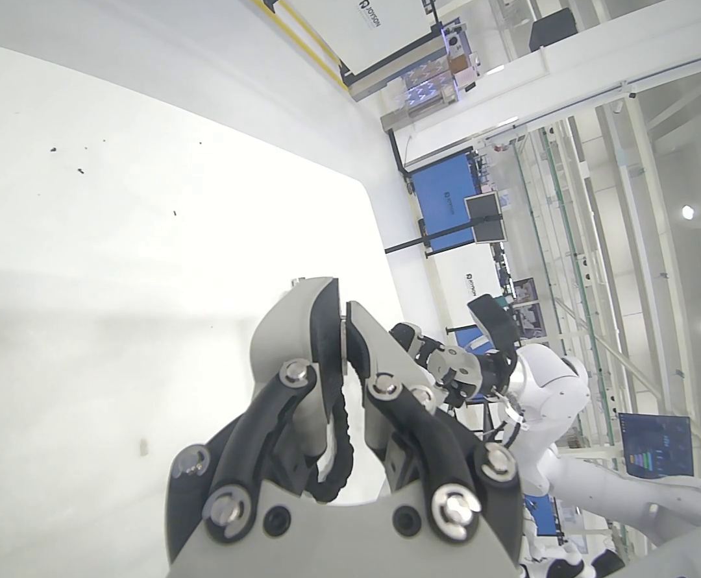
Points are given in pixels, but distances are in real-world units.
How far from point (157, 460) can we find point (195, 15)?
2202 mm

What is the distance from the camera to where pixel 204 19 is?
5.421 feet

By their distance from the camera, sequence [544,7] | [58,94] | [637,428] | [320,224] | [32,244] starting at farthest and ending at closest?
[544,7] → [637,428] → [320,224] → [58,94] → [32,244]

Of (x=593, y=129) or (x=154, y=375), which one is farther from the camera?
(x=593, y=129)

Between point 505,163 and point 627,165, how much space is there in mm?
1680

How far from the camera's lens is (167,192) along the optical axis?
0.940 ft

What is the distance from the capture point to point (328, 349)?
0.381ft

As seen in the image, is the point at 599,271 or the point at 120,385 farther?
the point at 599,271

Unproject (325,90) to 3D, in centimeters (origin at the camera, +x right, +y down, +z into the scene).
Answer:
(-23.8, -189.3, 297.5)

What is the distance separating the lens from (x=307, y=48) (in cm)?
277.3

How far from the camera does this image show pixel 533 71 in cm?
383.7

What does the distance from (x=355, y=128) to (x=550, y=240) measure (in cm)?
400.0

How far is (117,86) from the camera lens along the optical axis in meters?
0.265

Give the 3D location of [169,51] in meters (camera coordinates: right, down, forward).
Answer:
(-0.833, -1.093, 1.380)

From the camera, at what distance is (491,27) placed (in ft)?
14.412

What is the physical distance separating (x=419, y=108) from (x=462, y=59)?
2.606 ft

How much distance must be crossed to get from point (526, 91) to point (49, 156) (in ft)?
16.504

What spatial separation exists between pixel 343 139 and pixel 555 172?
13.365ft

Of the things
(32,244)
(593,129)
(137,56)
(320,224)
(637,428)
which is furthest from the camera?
(593,129)

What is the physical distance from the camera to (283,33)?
2.478 m

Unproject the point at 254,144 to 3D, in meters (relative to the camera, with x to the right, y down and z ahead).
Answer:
(-0.135, -0.204, 0.437)

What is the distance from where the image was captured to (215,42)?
1691 mm

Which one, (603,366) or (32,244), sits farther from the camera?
(603,366)
